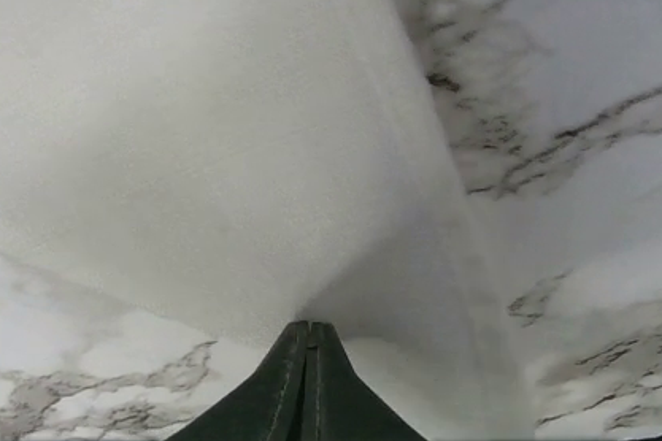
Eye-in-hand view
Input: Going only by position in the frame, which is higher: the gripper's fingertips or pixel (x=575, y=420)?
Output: The gripper's fingertips are higher in the frame.
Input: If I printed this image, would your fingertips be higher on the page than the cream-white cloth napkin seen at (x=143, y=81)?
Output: No.
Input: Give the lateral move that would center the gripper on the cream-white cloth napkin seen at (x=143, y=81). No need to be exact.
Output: The arm's lateral step to align the jaws with the cream-white cloth napkin is 3cm left.
